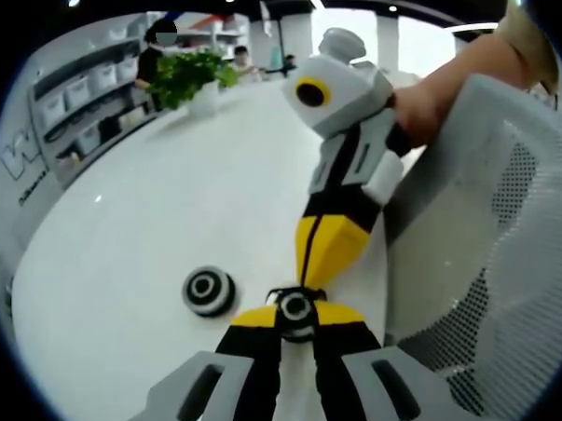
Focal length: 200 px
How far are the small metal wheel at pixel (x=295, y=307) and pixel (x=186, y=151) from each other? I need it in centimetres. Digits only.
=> 42.0
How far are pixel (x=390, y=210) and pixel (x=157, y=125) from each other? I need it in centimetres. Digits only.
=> 104.4
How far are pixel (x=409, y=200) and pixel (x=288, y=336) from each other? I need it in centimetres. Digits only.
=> 18.8
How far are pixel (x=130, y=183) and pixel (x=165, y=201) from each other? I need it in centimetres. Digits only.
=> 17.8
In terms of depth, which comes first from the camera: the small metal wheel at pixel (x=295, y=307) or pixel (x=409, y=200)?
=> small metal wheel at pixel (x=295, y=307)
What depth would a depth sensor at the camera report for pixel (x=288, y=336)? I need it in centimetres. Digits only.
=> 11.1
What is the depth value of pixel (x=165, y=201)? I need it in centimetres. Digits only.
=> 26.9
